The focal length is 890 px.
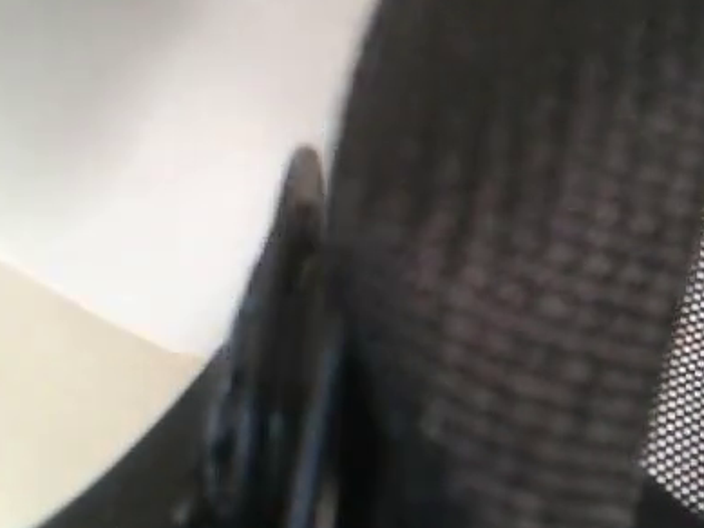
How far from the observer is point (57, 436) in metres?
0.262

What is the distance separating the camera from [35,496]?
26.1cm

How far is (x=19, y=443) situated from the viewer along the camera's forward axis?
264 mm

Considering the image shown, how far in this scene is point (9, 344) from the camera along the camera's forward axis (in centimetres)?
26.9

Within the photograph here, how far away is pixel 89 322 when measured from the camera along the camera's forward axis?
26.3 cm

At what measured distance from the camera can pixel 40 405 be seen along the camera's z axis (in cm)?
26.4

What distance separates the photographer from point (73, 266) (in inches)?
10.17

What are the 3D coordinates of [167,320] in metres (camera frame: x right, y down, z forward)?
(-0.050, 0.015, 0.248)

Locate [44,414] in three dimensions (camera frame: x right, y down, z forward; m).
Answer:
(-0.087, 0.042, 0.263)

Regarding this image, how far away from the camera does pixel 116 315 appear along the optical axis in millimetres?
257

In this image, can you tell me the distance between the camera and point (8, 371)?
10.55 inches
